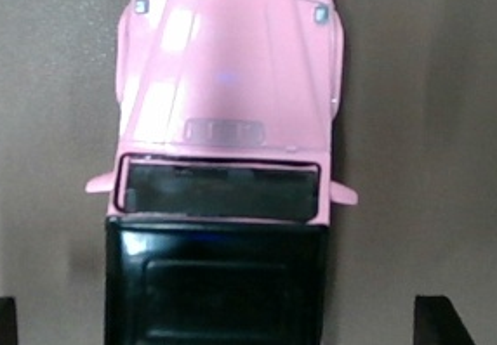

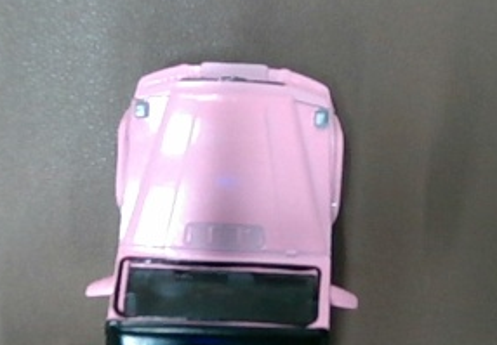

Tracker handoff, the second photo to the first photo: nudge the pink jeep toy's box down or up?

Up.

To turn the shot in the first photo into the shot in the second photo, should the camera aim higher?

Yes.

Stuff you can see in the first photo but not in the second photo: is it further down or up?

Down.

